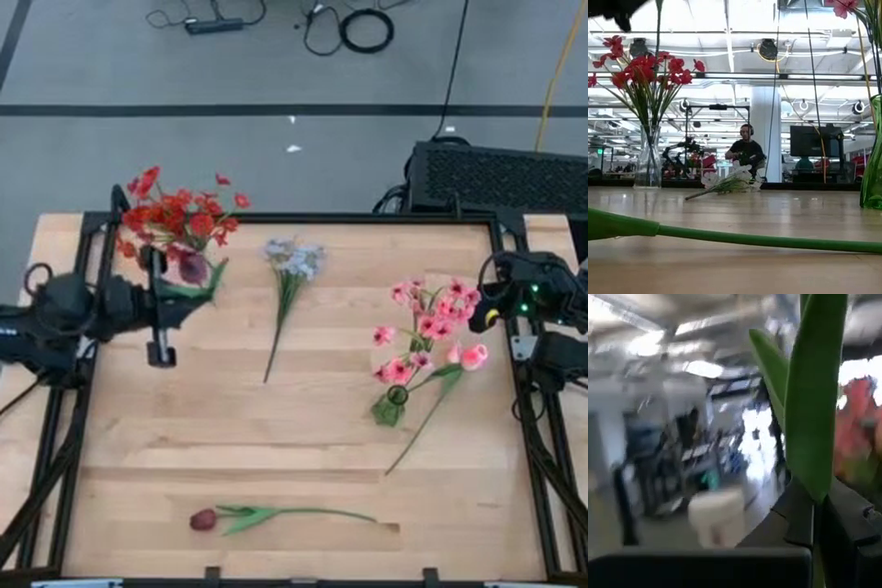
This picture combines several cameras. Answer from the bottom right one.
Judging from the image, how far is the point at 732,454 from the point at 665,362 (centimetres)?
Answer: 168.8 cm
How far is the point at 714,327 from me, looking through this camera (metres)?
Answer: 4.261 m
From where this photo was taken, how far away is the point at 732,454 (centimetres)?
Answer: 471.6 cm
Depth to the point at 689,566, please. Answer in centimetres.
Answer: 3.7 cm
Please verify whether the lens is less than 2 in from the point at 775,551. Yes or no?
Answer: yes
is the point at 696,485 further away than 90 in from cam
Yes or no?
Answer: yes
